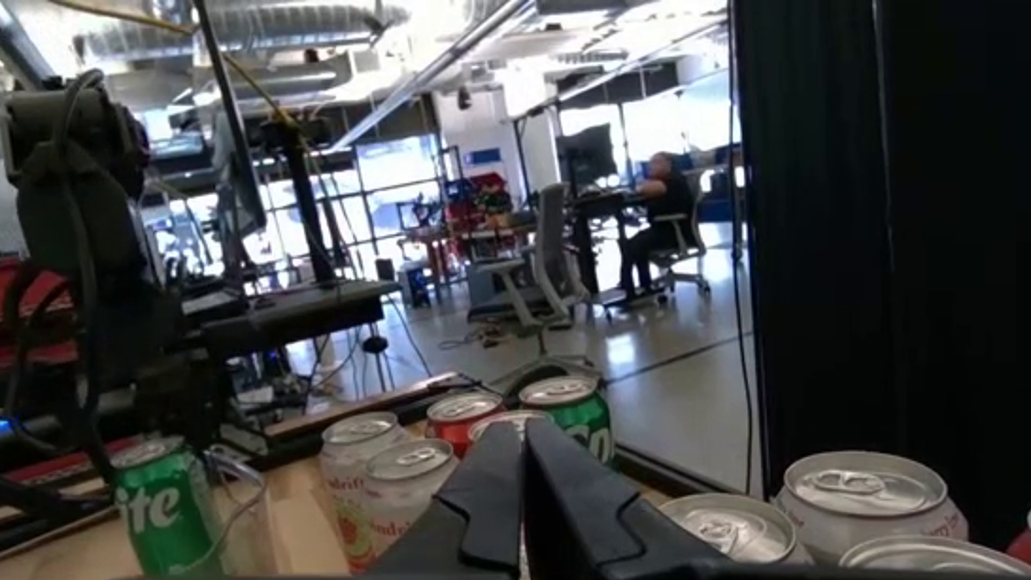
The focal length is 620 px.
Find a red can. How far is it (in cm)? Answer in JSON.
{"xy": [461, 409], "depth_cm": 43.8}
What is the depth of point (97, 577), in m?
0.566
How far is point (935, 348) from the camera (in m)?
1.122
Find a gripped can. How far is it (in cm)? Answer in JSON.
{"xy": [410, 471], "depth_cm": 35.2}
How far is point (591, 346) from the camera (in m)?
3.816
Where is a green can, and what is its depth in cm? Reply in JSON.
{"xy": [565, 395], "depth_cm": 42.6}
